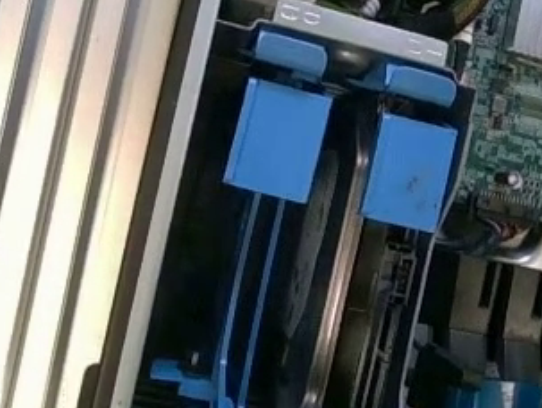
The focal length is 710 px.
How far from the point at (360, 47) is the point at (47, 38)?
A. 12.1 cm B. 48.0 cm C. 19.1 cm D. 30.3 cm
C
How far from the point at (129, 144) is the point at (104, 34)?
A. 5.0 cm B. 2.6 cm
A
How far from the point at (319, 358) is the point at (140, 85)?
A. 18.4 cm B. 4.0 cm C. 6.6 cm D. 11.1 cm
A
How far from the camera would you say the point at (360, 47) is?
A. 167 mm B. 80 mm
A
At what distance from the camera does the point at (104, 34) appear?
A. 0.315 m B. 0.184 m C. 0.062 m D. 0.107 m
A
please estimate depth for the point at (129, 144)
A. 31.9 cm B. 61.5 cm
A
